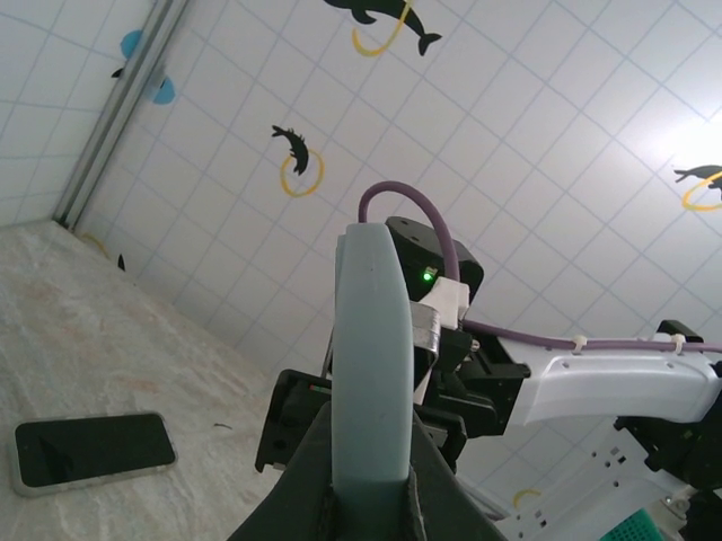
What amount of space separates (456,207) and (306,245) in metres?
0.252

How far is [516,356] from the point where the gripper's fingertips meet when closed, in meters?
0.270

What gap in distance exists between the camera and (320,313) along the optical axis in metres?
0.773

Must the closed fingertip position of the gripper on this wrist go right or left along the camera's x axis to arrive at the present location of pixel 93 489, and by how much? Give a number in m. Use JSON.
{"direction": "left", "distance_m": 0.257}

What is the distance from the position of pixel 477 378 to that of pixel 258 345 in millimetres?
566

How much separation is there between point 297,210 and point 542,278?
41.6 cm

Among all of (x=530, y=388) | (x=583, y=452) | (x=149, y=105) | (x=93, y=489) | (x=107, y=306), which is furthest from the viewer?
(x=583, y=452)

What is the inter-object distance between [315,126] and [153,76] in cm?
26.6

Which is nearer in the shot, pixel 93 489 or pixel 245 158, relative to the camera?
pixel 93 489

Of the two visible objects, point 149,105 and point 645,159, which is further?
point 149,105

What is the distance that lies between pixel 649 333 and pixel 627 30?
0.465 metres

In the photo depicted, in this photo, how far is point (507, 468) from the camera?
81.3 cm

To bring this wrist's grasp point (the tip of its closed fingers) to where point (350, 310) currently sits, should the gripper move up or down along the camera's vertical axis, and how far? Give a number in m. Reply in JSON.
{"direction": "up", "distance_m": 0.027}

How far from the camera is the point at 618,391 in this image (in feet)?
1.138

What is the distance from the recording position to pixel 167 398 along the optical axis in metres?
0.562

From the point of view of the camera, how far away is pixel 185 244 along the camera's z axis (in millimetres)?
764

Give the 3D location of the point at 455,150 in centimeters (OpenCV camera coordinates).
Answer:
(14.7, -18.8, 67.9)

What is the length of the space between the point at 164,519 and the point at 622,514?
17.72 inches

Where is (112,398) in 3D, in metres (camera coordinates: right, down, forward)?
(-0.289, 0.147, 0.511)

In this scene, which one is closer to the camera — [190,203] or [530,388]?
[530,388]

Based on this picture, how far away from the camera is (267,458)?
23.3 centimetres

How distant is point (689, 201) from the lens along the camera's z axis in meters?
0.664

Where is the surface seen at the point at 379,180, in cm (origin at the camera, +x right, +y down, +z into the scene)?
(3.1, -14.5, 70.1)

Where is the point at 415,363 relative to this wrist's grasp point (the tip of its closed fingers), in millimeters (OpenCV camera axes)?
(23, 7, 97)

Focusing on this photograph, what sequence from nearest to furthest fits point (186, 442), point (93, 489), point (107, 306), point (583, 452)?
point (93, 489), point (186, 442), point (107, 306), point (583, 452)

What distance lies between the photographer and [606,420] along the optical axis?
76.7 centimetres

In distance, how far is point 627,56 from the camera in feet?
2.037
